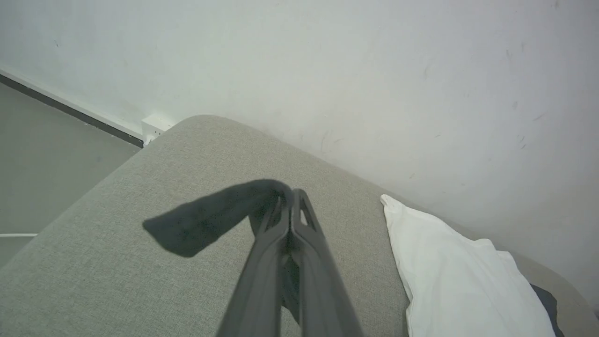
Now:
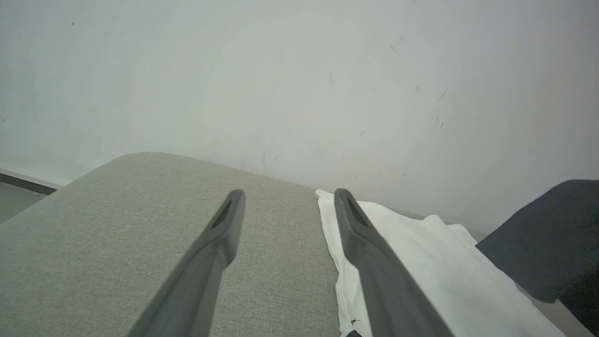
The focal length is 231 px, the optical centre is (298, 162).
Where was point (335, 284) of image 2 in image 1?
[405, 311]
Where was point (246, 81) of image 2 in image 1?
[328, 56]
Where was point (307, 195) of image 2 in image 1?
[371, 197]
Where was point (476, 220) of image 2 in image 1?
[513, 239]
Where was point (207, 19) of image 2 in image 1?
out of view
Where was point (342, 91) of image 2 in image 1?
[432, 90]
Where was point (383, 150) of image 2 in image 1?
[450, 158]
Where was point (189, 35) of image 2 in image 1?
out of view
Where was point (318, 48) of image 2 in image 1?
[424, 38]
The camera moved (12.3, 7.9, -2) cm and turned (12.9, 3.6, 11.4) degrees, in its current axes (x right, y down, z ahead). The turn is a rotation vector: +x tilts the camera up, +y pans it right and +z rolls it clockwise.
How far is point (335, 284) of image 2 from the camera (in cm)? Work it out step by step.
In image 1: (405, 311)
Lens distortion: small
Corrected for the turn = (405, 311) rotated by (-12.9, -3.6, -11.4) degrees = (442, 362)
Parallax in x = 442 - 335 = 107 px
Pixels from centre = 442 - 298 = 144 px
Depth = (focal length × move right - pixels from centre × move ahead) / parallax = (231 × 12.3 - 144 × (-2)) / 107 = (2841.3 - (-288)) / 107 = 3129.3 / 107 = 29.2 cm
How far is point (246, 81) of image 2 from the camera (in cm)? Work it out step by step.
In image 1: (328, 56)
Lens distortion: small
Corrected for the turn = (328, 56) rotated by (-12.9, -3.6, -11.4) degrees = (297, 112)
Parallax in x = 297 - 246 = 51 px
Pixels from centre = 297 - 298 = -1 px
Depth = (focal length × move right - pixels from centre × move ahead) / parallax = (231 × 12.3 - (-1) × (-2)) / 51 = (2841.3 - 2) / 51 = 2839.3 / 51 = 55.7 cm
